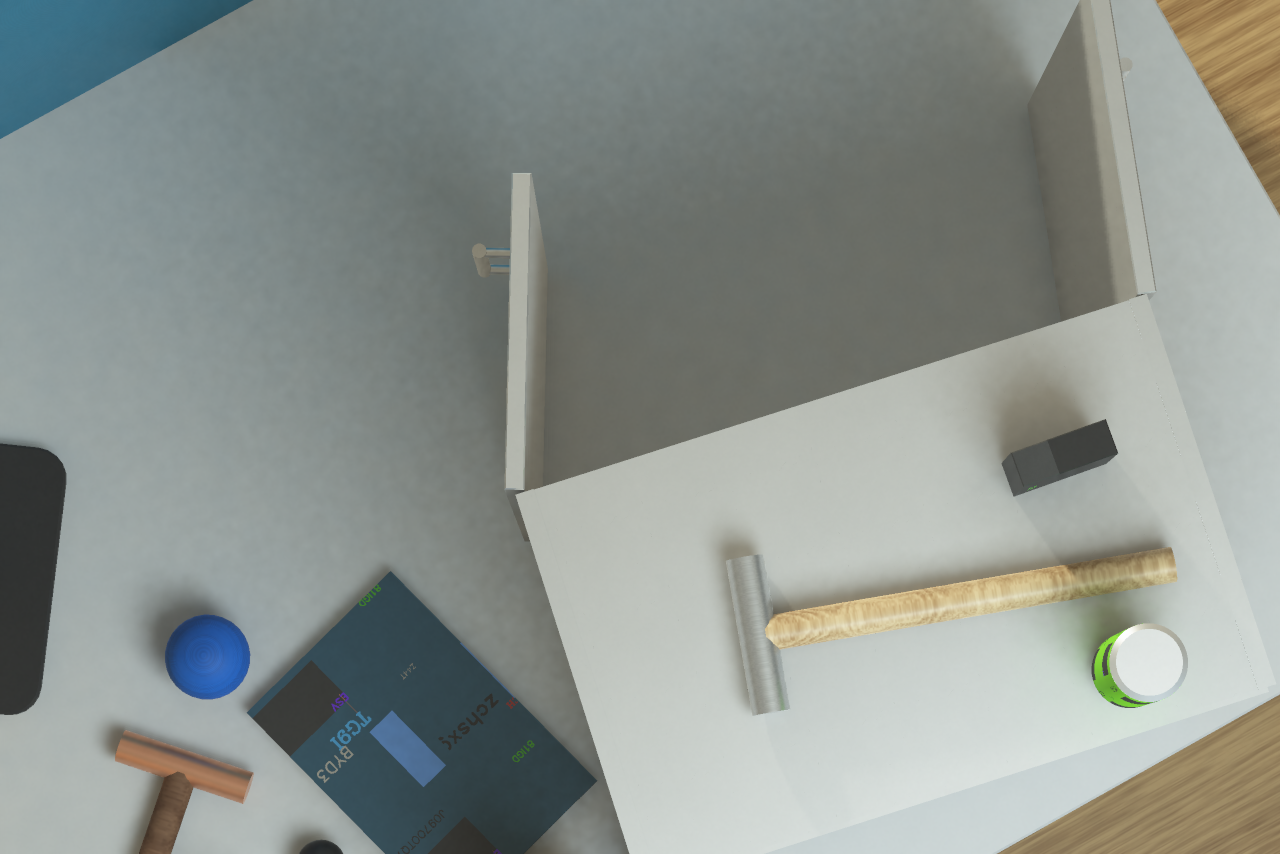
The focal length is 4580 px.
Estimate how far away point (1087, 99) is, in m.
3.360
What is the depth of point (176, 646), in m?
3.683
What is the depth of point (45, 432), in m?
3.759
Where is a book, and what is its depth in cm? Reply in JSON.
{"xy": [419, 735], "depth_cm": 372.1}
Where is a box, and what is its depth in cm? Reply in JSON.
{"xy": [1059, 457], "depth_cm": 313.8}
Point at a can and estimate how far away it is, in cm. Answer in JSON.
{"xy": [1140, 666], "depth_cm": 307.6}
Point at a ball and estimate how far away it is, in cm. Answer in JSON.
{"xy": [207, 657], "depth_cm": 367.2}
